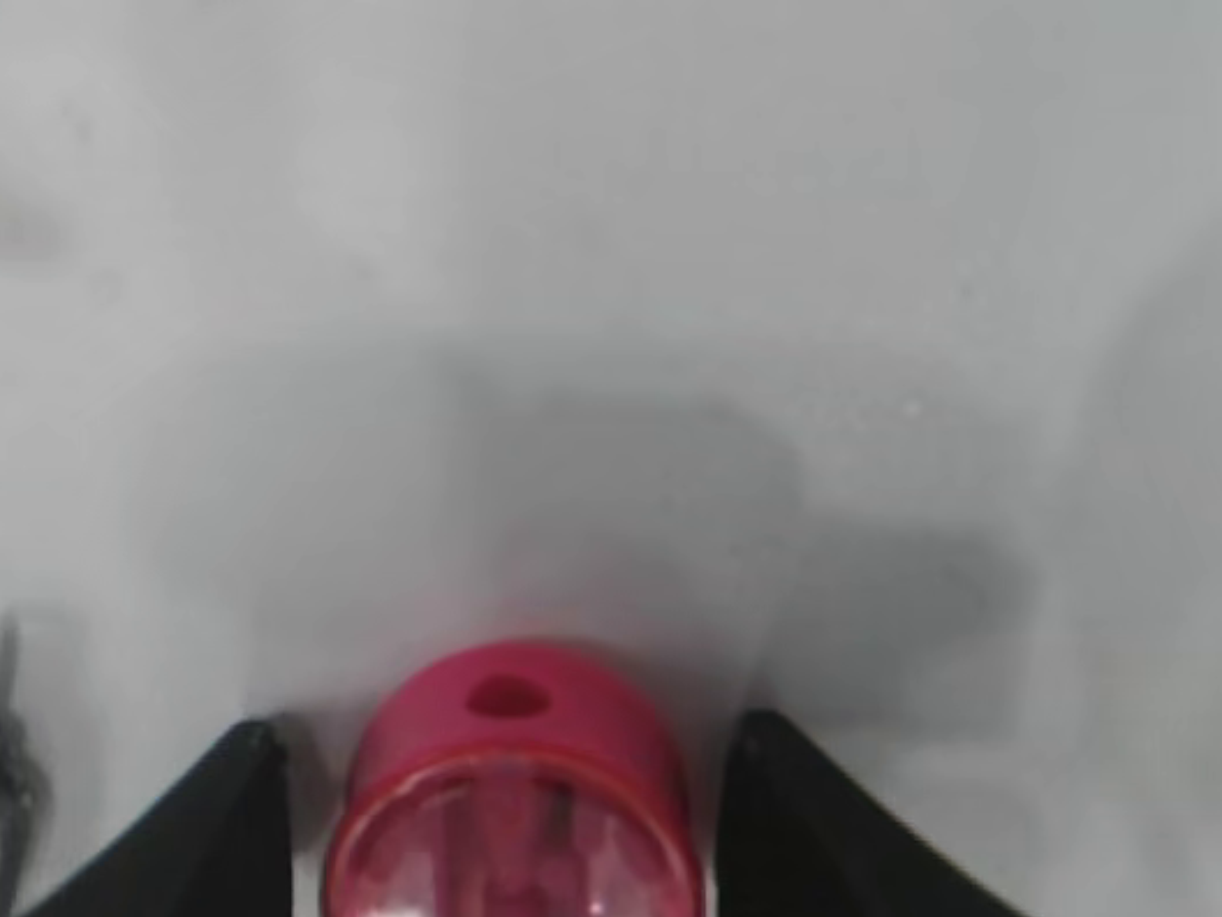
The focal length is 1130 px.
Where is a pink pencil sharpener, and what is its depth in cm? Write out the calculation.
Position in the image: (514, 881)
Opposite edges: (329, 849), (693, 849)
Apparent size = 693 - 329 = 364 px
Real size: about 3.4 cm
Distance from the camera = focal length * real size / apparent size = 1130 * 3.4 / 364 = 10.6 cm
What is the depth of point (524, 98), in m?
0.096
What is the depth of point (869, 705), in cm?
11.6
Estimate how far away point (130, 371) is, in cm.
10.7
